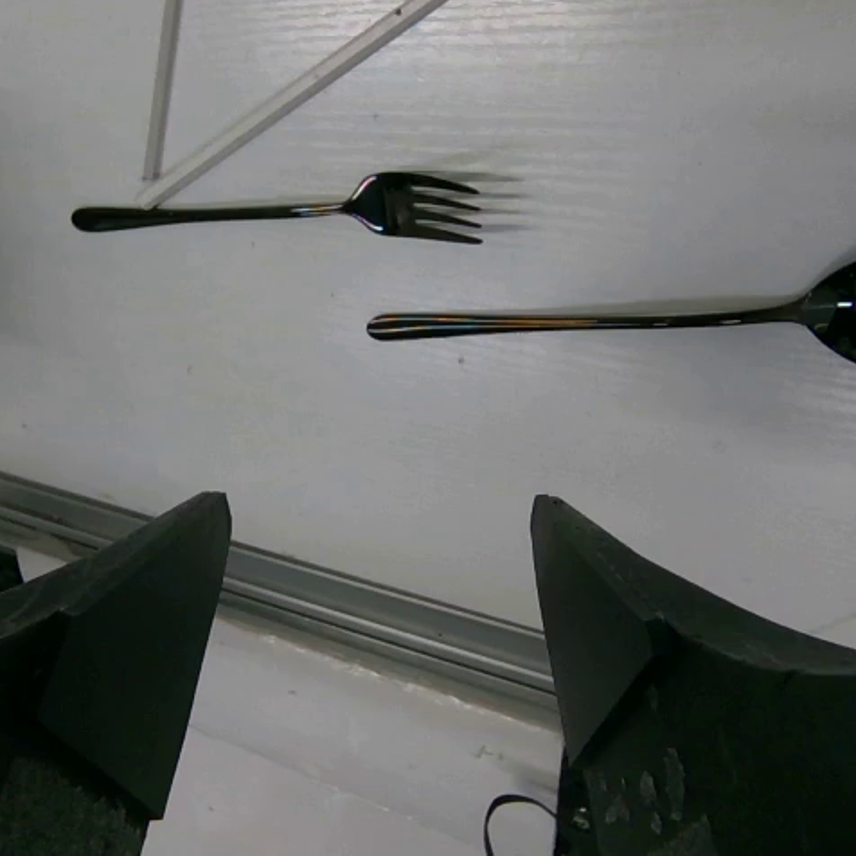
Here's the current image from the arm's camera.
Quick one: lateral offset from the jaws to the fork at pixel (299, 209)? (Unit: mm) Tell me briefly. Should be 36 mm to the left.
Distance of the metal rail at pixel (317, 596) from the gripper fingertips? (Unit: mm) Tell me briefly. Distance is 268 mm.
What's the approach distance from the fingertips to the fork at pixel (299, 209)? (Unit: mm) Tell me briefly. About 159 mm.
